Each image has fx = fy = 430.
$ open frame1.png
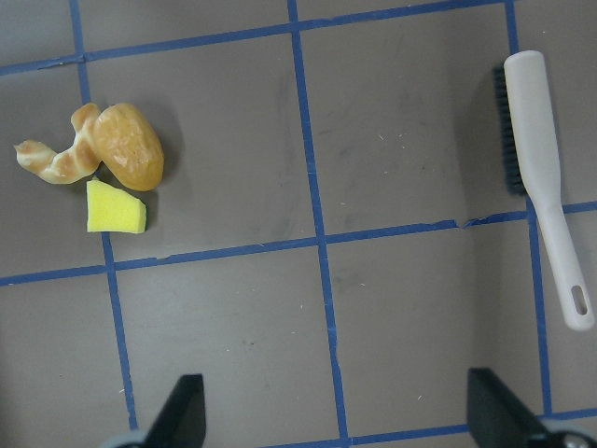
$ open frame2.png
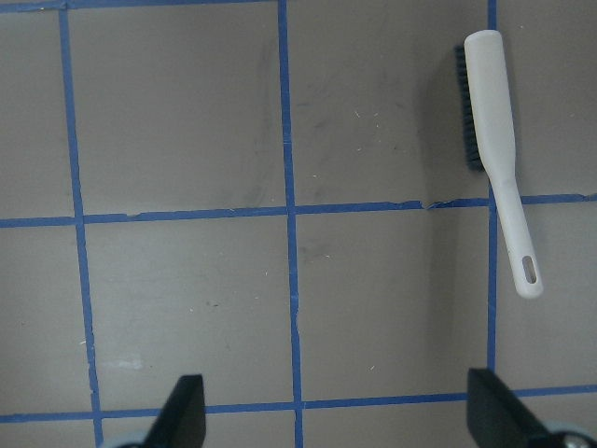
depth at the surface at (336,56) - 0.49 m
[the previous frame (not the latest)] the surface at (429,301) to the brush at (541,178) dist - 0.18 m
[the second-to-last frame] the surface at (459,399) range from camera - 0.50 m
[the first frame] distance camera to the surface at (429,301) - 0.49 m
